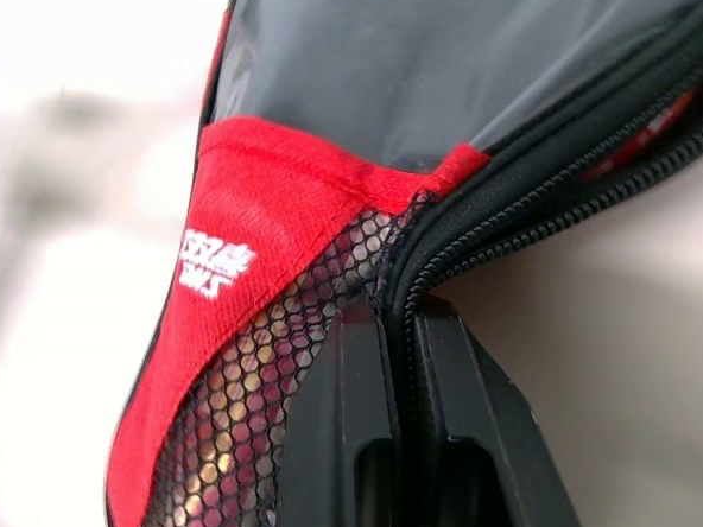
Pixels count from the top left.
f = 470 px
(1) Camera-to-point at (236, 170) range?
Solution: 11.7cm
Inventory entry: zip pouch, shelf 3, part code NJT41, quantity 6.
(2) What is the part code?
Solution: The part code is NJT41.
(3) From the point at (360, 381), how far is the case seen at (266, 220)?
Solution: 5.2cm
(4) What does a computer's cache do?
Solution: It keeps frequently used data close at hand so it can be accessed faster.
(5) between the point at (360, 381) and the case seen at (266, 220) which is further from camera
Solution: the case seen at (266, 220)
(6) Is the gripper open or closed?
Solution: Closed on the bag's edge.
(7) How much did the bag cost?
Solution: Can't tell from the photo.
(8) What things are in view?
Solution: A red, black and grey zippered bag with mesh, and black gripper fingers.
